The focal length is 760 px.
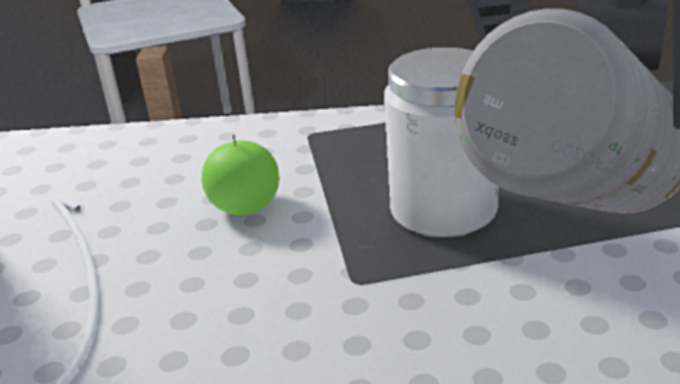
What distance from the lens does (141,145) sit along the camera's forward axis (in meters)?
0.759

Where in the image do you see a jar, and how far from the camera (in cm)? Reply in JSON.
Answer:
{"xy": [432, 148], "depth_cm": 53.8}

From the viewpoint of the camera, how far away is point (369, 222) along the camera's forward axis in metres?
0.610

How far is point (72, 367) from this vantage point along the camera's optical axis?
492 mm

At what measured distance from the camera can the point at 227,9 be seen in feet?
7.704

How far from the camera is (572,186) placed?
0.755 feet

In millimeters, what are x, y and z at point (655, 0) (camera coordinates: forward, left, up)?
(608, -259, 157)

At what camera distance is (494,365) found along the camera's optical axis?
46.7 centimetres

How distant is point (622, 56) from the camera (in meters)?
0.224

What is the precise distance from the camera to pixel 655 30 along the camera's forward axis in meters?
0.601

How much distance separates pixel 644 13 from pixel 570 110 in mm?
435

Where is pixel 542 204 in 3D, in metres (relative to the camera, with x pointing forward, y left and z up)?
(0.612, -0.165, -0.010)
